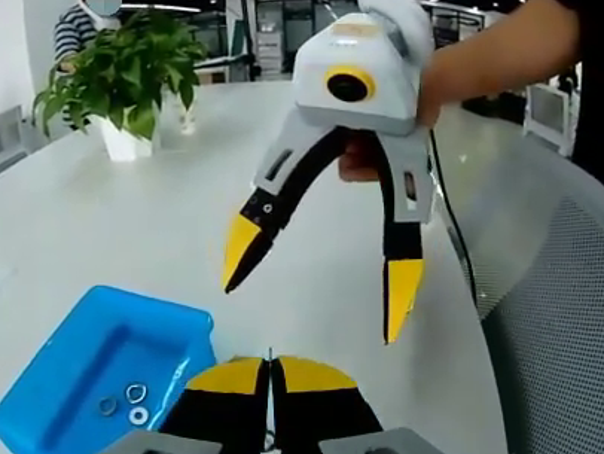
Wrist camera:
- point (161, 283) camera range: 309 mm
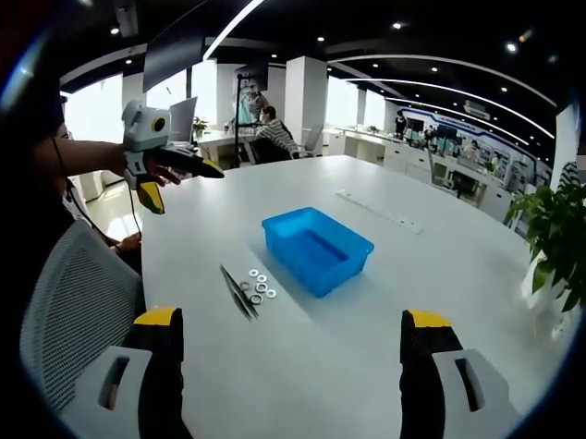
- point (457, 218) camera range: 520 mm
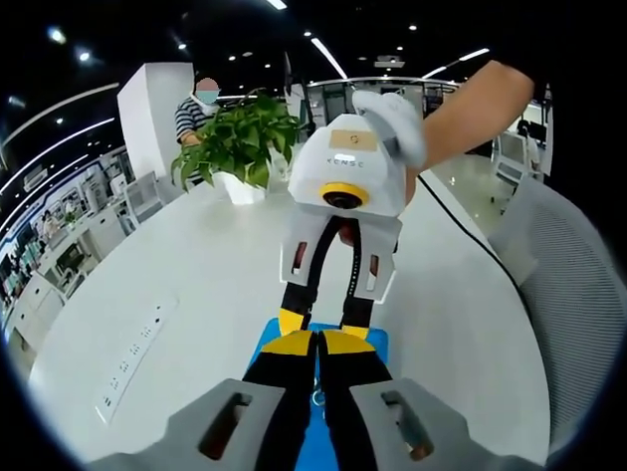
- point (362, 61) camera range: 3918 mm
